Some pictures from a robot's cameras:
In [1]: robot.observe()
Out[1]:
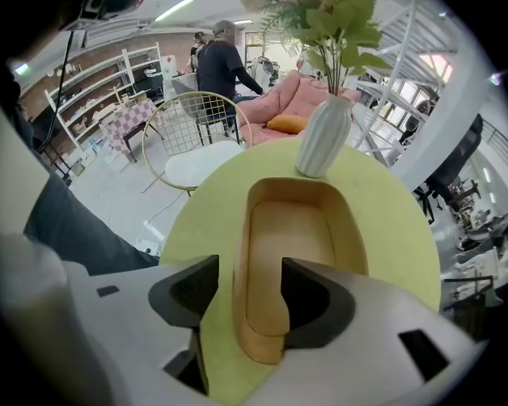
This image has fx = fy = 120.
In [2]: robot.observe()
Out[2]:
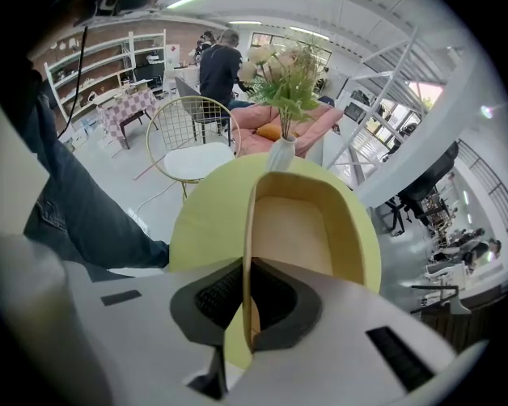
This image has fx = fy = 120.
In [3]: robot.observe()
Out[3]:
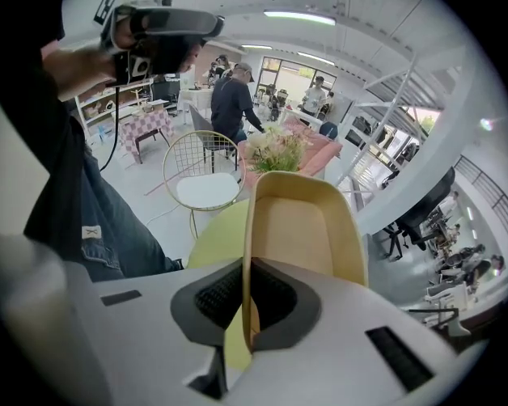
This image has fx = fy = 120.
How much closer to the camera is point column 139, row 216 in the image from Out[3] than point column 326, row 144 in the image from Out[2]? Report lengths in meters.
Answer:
0.991 m
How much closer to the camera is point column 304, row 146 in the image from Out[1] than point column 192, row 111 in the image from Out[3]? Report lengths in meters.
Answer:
0.733 m
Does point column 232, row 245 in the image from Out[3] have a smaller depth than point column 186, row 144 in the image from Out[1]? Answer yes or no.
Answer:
yes
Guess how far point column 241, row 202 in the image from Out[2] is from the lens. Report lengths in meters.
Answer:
0.279 m
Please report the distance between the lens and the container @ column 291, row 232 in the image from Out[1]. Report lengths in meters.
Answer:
0.129 m
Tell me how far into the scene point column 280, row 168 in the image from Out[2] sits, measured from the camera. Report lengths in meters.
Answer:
0.276 m
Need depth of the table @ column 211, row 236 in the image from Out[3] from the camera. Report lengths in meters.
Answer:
0.358 m
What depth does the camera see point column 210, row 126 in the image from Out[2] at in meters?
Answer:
1.625 m
